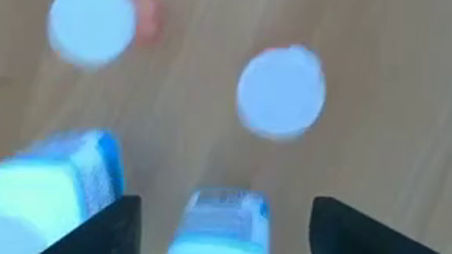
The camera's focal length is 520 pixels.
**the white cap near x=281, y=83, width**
~2.7 centimeters

